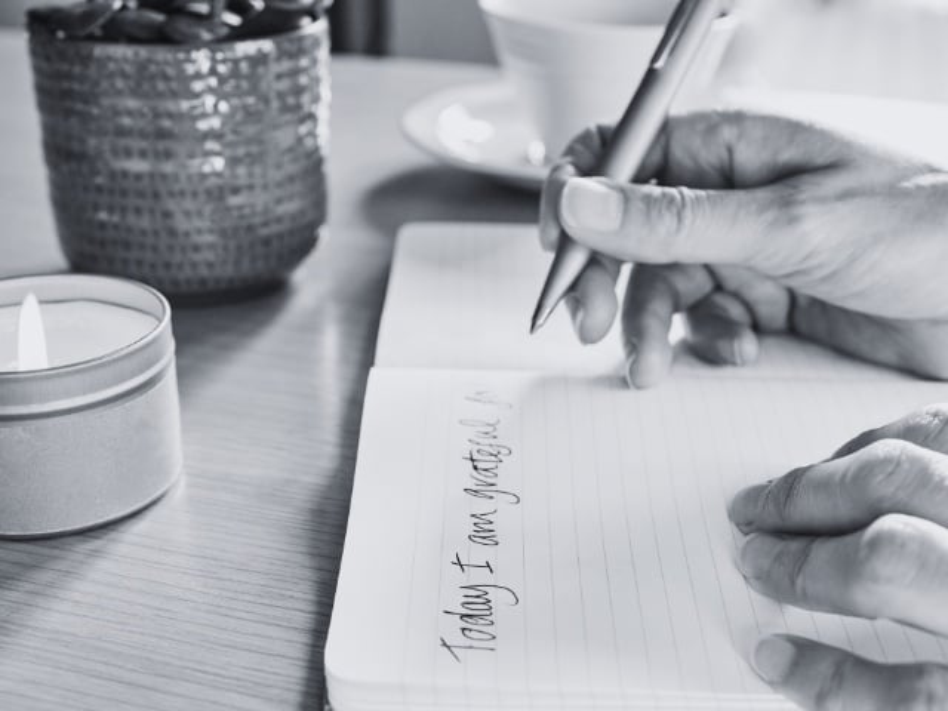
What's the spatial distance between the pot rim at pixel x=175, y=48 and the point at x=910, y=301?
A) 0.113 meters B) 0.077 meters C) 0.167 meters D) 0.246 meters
D
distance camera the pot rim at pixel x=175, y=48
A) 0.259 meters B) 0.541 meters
B
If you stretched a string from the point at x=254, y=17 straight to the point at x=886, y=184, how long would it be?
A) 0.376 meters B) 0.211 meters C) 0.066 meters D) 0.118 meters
B
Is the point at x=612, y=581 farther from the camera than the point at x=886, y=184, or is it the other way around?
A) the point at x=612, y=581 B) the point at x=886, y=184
B
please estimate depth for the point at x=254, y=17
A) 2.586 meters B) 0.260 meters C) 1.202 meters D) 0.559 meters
D
